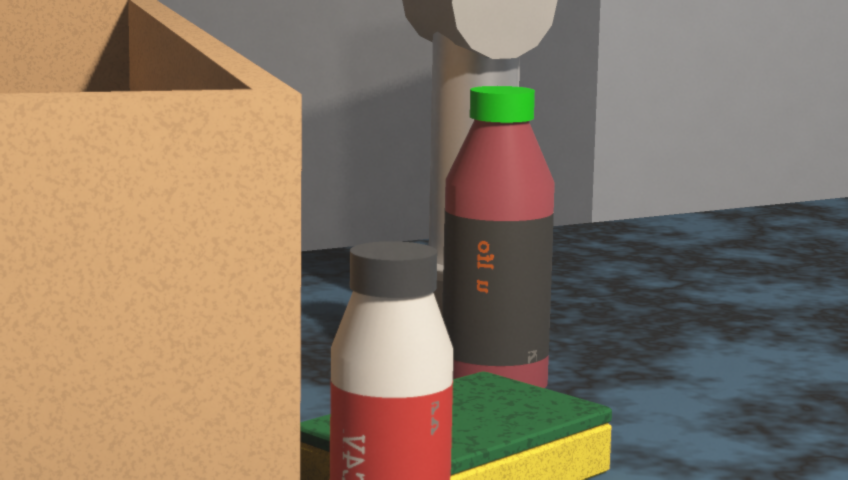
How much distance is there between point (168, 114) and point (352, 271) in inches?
3.37

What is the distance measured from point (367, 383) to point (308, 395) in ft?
0.758

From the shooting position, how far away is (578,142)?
2.183 m

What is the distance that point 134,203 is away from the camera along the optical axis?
572 mm

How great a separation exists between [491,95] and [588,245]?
0.363m

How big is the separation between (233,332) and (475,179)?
0.813 feet

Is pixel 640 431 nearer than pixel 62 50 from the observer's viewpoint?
Yes

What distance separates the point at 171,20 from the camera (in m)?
0.822

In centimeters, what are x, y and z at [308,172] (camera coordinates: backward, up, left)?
(-384.9, 14.6, 25.0)

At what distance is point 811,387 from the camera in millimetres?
856

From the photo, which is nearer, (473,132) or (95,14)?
(473,132)

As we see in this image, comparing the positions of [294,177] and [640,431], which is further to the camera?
[640,431]

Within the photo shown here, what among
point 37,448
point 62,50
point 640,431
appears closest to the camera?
point 37,448

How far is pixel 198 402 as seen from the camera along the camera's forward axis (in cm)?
59.1

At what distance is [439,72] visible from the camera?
0.924m

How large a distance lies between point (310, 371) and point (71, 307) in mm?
302

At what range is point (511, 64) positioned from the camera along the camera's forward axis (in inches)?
36.28

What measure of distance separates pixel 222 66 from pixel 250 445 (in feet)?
0.468

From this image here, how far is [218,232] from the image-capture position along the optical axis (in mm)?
581

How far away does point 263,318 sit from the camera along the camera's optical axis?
1.940 ft

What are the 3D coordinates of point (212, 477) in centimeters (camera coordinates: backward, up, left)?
(-59.8, -8.0, 7.1)

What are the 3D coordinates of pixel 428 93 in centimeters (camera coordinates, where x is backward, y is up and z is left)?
(-364.9, 30.1, -0.9)

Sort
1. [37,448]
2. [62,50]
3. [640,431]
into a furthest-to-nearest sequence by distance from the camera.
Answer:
[62,50] → [640,431] → [37,448]
